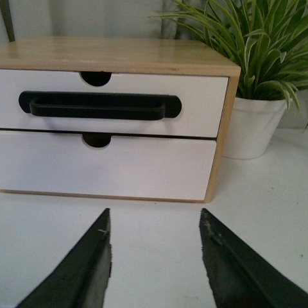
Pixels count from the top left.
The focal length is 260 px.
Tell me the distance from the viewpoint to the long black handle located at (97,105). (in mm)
297 millimeters
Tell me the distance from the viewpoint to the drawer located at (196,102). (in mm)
313 millimeters
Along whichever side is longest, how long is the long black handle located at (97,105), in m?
0.203 meters
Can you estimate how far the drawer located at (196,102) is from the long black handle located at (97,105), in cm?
12.1 centimeters
